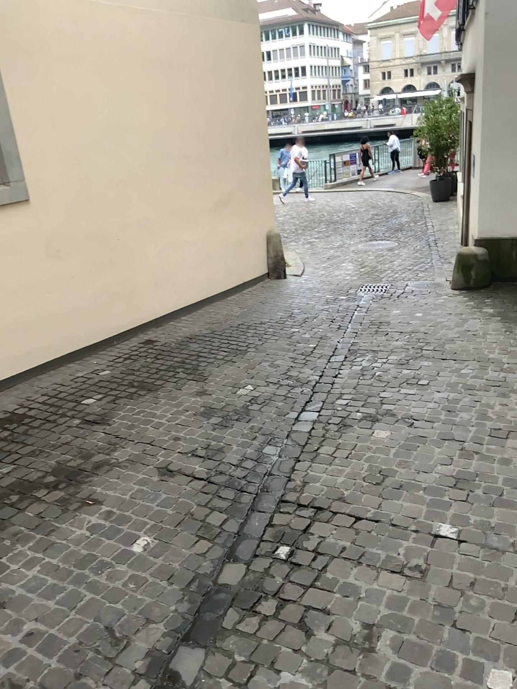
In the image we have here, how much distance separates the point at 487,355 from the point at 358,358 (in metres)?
1.05

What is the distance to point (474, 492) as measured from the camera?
281 cm

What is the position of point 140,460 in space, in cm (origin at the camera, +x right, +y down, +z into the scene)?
(-70, 73, 342)

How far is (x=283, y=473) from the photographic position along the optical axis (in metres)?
3.20

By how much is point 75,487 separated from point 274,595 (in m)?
1.39

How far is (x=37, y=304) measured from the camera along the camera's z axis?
4.84 meters

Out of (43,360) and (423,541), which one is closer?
(423,541)

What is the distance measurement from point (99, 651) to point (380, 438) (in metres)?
1.99

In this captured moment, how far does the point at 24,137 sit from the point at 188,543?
3631mm

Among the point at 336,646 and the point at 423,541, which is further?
the point at 423,541

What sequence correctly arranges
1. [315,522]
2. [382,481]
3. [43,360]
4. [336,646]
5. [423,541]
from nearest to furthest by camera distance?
[336,646], [423,541], [315,522], [382,481], [43,360]

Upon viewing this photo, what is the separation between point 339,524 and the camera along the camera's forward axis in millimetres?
2688

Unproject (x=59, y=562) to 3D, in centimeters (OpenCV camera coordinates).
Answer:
(-88, 100, 255)

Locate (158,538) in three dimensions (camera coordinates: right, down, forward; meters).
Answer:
(-0.46, 0.94, 2.69)

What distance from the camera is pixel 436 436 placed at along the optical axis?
3443 millimetres

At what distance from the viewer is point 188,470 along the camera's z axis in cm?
328

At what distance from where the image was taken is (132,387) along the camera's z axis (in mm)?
4570

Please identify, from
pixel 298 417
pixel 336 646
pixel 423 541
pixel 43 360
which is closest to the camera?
pixel 336 646

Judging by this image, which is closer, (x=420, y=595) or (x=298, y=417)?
(x=420, y=595)

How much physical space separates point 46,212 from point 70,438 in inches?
82.3

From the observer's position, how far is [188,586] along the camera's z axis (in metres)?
2.37

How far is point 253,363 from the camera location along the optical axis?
4.96 m

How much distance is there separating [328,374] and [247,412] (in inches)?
34.6
